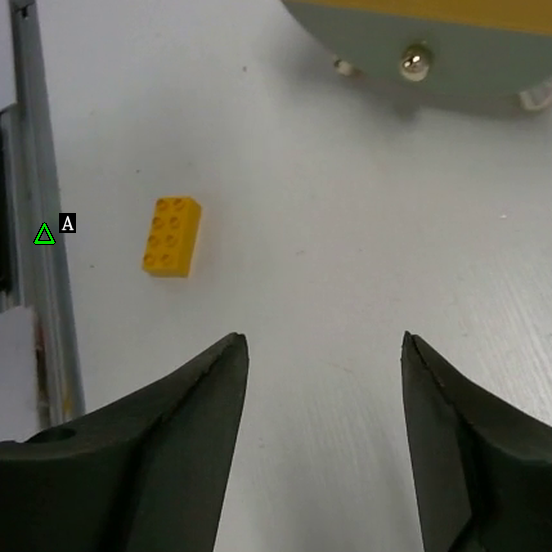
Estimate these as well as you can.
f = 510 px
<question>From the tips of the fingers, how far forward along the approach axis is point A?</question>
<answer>Point A: 25 centimeters.</answer>
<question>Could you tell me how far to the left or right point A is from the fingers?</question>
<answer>About 28 centimeters to the left, I think.</answer>
